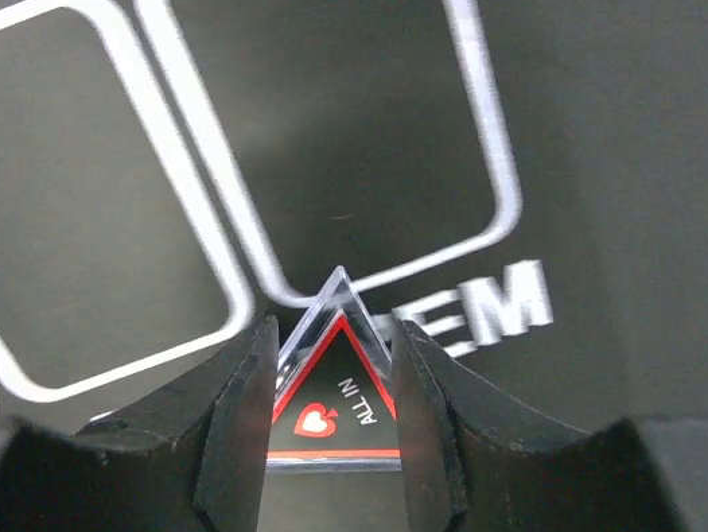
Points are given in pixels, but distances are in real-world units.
[INFO] Euclidean distance the spot at (207, 208) to the spot at (321, 245): 1.2 in
[INFO] Euclidean the spot at (112, 371)–the spot at (10, 115): 2.8 in
[INFO] estimated 3D distance, the spot at (473, 379) to the spot at (594, 365): 3.4 in
